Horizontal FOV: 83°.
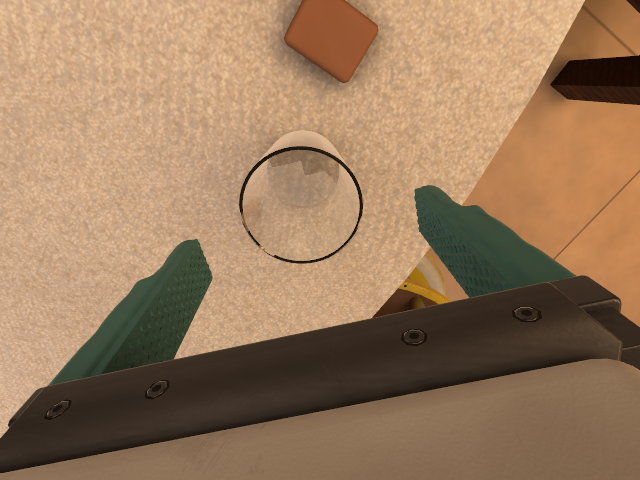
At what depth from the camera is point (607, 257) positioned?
3.957 feet

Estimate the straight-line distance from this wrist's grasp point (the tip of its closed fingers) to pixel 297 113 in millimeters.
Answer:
119

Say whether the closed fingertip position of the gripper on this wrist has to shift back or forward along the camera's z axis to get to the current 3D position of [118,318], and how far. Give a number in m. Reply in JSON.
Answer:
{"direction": "back", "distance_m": 0.062}

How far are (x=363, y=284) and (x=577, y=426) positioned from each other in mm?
280

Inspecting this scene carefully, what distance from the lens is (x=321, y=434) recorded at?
0.052 m

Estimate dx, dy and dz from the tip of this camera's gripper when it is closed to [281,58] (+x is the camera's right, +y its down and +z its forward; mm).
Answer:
(-21, -122, 63)

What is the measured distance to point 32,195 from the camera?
0.282 metres

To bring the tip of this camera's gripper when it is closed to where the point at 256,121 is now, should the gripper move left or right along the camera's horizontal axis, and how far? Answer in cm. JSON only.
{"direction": "left", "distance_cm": 4.1}

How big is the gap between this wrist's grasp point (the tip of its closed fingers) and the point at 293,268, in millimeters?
134

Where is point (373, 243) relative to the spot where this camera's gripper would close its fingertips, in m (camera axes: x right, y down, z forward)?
(0.051, 0.005, 0.122)

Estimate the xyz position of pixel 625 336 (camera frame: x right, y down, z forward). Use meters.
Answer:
(0.059, 0.019, 0.070)

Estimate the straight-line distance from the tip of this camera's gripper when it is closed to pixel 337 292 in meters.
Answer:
0.151

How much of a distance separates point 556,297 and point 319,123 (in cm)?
22.6

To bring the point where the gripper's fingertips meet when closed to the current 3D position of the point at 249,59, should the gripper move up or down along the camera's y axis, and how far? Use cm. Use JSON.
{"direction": "up", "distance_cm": 12.1}

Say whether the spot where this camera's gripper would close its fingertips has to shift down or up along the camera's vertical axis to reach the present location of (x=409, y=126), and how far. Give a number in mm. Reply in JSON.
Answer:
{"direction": "up", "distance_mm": 82}

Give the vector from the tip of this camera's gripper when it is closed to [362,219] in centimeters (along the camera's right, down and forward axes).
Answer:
(4.1, -1.4, 11.3)

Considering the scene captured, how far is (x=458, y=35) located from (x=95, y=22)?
0.242 metres

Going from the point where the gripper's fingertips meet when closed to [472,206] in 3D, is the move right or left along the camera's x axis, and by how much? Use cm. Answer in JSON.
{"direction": "right", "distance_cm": 6.5}

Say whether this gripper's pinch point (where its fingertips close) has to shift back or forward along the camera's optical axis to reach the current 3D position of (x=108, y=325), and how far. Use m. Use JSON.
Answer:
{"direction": "back", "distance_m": 0.065}

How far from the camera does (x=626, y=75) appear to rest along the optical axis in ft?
2.493
